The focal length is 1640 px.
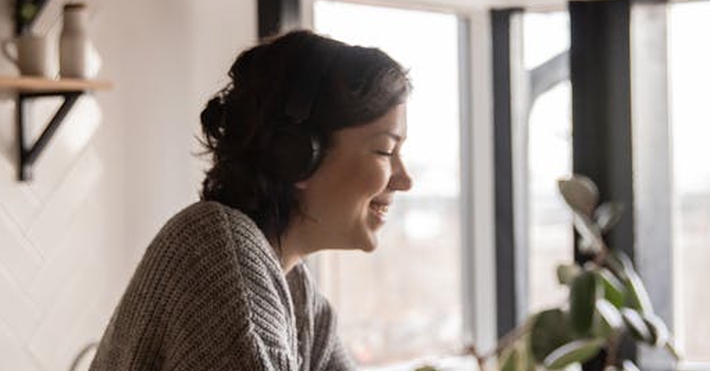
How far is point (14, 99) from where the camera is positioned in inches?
135

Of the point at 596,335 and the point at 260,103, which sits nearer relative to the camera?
the point at 260,103

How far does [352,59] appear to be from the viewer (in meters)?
2.08

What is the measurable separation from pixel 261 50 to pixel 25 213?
148 cm

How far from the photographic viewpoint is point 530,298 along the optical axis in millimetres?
4628

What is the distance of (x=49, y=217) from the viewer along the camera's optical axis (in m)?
3.50

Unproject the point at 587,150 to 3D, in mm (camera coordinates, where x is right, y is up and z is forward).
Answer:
(620, 93, 4395)

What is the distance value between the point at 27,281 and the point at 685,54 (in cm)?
192

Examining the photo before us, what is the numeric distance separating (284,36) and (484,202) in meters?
2.56

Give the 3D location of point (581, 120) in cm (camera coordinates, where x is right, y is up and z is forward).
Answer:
(61, 18, 441)

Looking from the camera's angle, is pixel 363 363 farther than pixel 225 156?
Yes

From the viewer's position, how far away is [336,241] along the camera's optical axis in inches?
84.2

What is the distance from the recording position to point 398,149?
2.19 meters

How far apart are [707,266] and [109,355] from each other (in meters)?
2.71

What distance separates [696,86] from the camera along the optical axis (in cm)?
437

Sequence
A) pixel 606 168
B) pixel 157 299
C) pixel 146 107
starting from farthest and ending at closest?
pixel 606 168 → pixel 146 107 → pixel 157 299

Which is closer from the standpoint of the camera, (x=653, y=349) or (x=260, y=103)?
(x=260, y=103)

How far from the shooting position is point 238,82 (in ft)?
6.90

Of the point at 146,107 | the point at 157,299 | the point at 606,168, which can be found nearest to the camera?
the point at 157,299

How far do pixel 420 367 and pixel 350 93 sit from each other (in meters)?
2.07

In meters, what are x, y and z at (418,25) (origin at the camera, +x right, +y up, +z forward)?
(0.17, 0.43, 4.45)

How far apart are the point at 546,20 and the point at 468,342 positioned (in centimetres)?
92

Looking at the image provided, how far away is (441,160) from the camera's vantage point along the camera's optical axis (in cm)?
450
